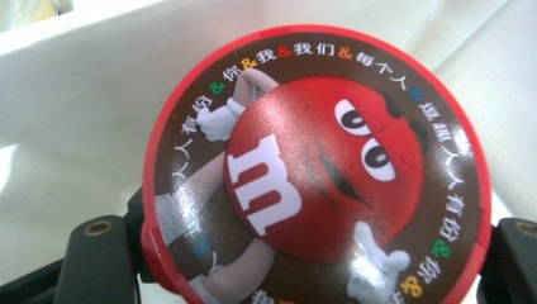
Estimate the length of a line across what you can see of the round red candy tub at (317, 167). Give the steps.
Physical size ≈ 5.8 cm
Edge pixels: (145, 164), (484, 164)
Size in pixels = 484 - 145 = 339 px
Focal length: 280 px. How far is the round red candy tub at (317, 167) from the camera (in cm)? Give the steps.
Distance = focal length * physical size / size in pixels = 280 * 5.8 / 339 = 4.8 cm
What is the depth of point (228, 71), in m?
0.053
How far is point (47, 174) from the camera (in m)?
0.080
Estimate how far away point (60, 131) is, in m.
0.074
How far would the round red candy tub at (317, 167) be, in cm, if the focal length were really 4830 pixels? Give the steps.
Distance = focal length * physical size / size in pixels = 4830 * 5.8 / 339 = 82.6 cm
